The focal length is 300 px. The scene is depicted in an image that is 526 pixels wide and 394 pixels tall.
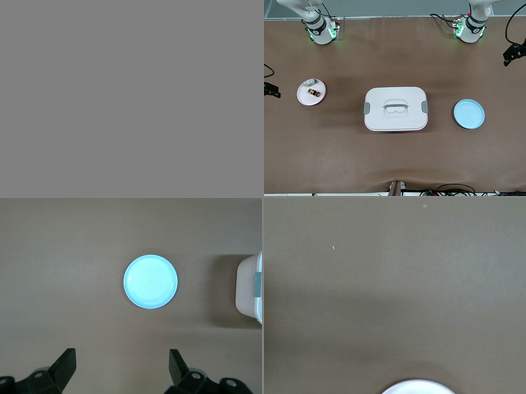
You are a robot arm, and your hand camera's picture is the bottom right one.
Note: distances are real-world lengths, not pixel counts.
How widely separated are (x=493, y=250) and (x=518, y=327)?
0.444ft

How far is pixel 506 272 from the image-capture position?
1.660 feet

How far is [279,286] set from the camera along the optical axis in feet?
1.782

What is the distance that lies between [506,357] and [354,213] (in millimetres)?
356

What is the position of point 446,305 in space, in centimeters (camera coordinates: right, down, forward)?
(8.8, 1.7, 51.8)

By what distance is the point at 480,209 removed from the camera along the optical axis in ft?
1.658

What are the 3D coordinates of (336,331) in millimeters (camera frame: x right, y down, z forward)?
(-103, 62, 538)

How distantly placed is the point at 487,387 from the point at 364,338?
0.766 feet

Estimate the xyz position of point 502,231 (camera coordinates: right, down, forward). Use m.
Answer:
(0.175, -0.105, 0.504)

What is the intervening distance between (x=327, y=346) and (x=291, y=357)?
0.238 ft

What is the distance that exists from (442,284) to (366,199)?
0.188 metres

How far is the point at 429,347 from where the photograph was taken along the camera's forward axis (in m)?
0.524

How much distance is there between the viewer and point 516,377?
0.512 metres

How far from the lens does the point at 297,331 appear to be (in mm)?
544

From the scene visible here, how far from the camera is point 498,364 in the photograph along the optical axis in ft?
1.686

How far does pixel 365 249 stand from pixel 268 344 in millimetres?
246

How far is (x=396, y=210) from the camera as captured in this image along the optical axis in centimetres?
51.9

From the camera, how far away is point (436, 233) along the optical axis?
51.4 cm
